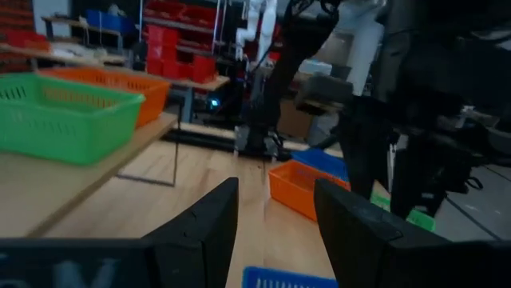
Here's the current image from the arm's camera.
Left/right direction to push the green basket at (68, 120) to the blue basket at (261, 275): right.
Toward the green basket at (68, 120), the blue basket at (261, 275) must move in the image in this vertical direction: up.
